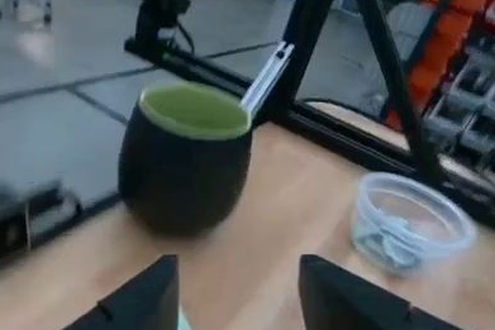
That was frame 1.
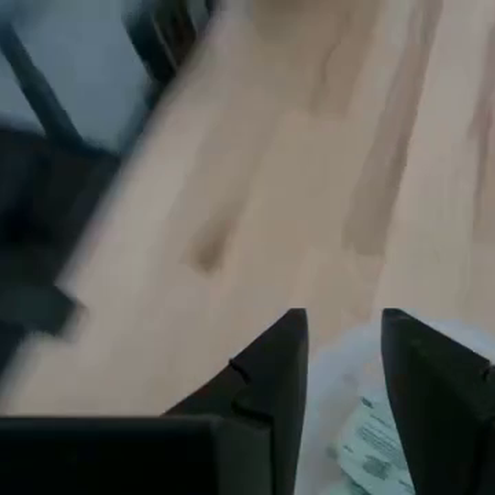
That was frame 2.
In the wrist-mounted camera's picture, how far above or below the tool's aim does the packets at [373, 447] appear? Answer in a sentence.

Aligning the fingers with the packets at [373, 447], as seen in the wrist camera, takes a vertical move of 9.7 centimetres down.

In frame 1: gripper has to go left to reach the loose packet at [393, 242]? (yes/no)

no

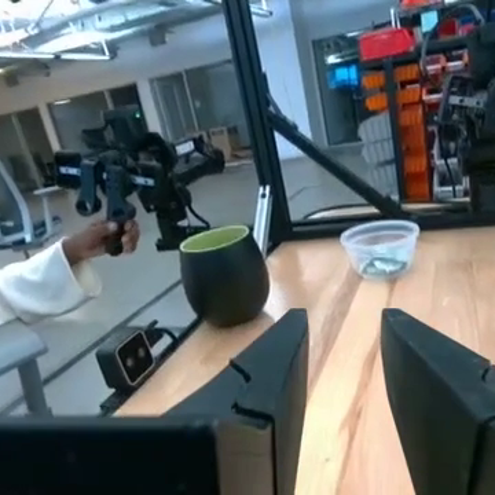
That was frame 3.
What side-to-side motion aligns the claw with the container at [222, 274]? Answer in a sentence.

The left/right displacement of the container at [222, 274] relative to the tool tip is 9.7 centimetres left.

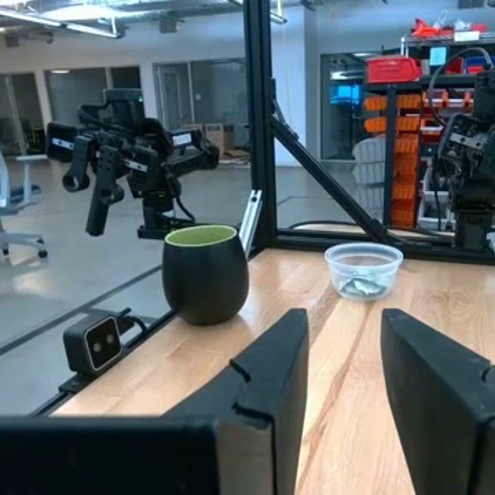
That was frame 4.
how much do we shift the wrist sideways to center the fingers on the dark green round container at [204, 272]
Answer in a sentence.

The horizontal offset in the image from the tool tip to the dark green round container at [204, 272] is 11.5 centimetres left.

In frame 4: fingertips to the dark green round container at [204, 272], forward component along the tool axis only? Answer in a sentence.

In the gripper's forward direction, the gap from the tips to the dark green round container at [204, 272] measures 35.1 centimetres.

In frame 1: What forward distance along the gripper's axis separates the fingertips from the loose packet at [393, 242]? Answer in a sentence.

Measured along the approach axis, the fingertips are short of the loose packet at [393, 242] by 23.3 centimetres.

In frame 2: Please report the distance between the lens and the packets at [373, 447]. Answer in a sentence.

Along the camera's viewing axis, the packets at [373, 447] are 20.0 centimetres out.

